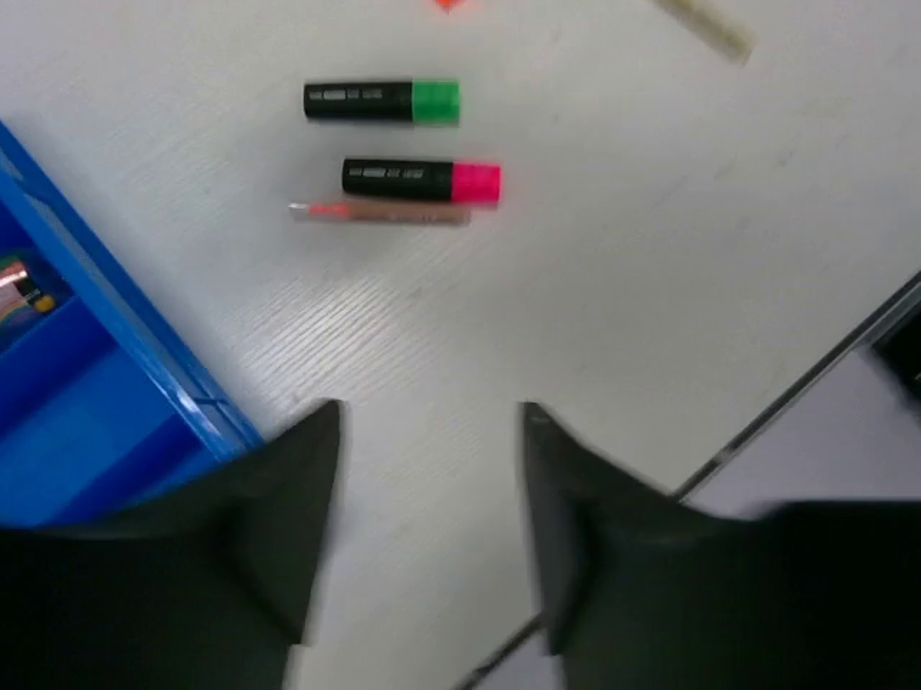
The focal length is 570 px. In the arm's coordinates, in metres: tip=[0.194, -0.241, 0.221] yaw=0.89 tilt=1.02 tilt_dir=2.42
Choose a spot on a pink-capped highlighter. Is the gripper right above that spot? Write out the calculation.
Pink-capped highlighter: pixel (422, 180)
Going straight down, the gripper lands at: (419, 421)
Error right in the picture ≈ -0.001 m
Error up in the picture ≈ 0.156 m
Picture right, in the arm's axes = (cos(yaw), sin(yaw)) = (cos(0.89), sin(0.89)) = (0.629, 0.777)
Picture up, in the arm's axes = (-sin(yaw), cos(yaw)) = (-0.777, 0.629)
Move = error right × picture right + error up × picture up = -0.001 × (0.629, 0.777) + 0.156 × (-0.777, 0.629) = (-0.122, 0.097) m
New position = tip + move = (0.194, -0.241) + (-0.122, 0.097) = (0.072, -0.144) m
Length of the move = √((-0.122)² + 0.097²) = 0.156 m
Lined up (within 0.02 m)? 0.156 ≥ 0.02, so no
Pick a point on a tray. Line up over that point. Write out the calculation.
Tray: pixel (144, 345)
Going straight down, the gripper lands at: (419, 421)
Error right in the picture ≈ -0.140 m
Error up in the picture ≈ 0.037 m
Picture right, in the arm's axes = (cos(yaw), sin(yaw)) = (cos(0.89), sin(0.89)) = (0.629, 0.777)
Picture up, in the arm's axes = (-sin(yaw), cos(yaw)) = (-0.777, 0.629)
Move = error right × picture right + error up × picture up = -0.140 × (0.629, 0.777) + 0.037 × (-0.777, 0.629) = (-0.117, -0.086) m
New position = tip + move = (0.194, -0.241) + (-0.117, -0.086) = (0.077, -0.327) m
Length of the move = √((-0.117)² + (-0.086)²) = 0.145 m
Already lined up (within 0.02 m)? 0.145 ≥ 0.02, so no
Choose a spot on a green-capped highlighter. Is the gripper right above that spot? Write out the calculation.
Green-capped highlighter: pixel (382, 99)
Going straight down, the gripper lands at: (419, 421)
Error right in the picture ≈ -0.028 m
Error up in the picture ≈ 0.213 m
Picture right, in the arm's axes = (cos(yaw), sin(yaw)) = (cos(0.89), sin(0.89)) = (0.629, 0.777)
Picture up, in the arm's axes = (-sin(yaw), cos(yaw)) = (-0.777, 0.629)
Move = error right × picture right + error up × picture up = -0.028 × (0.629, 0.777) + 0.213 × (-0.777, 0.629) = (-0.183, 0.112) m
New position = tip + move = (0.194, -0.241) + (-0.183, 0.112) = (0.011, -0.129) m
Length of the move = √((-0.183)² + 0.112²) = 0.215 m
Lined up (within 0.02 m)? 0.215 ≥ 0.02, so no
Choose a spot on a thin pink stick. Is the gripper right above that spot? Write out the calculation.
Thin pink stick: pixel (379, 213)
Going straight down, the gripper lands at: (419, 421)
Error right in the picture ≈ -0.028 m
Error up in the picture ≈ 0.135 m
Picture right, in the arm's axes = (cos(yaw), sin(yaw)) = (cos(0.89), sin(0.89)) = (0.629, 0.777)
Picture up, in the arm's axes = (-sin(yaw), cos(yaw)) = (-0.777, 0.629)
Move = error right × picture right + error up × picture up = -0.028 × (0.629, 0.777) + 0.135 × (-0.777, 0.629) = (-0.123, 0.063) m
New position = tip + move = (0.194, -0.241) + (-0.123, 0.063) = (0.071, -0.178) m
Length of the move = √((-0.123)² + 0.063²) = 0.138 m
Lined up (within 0.02 m)? 0.138 ≥ 0.02, so no
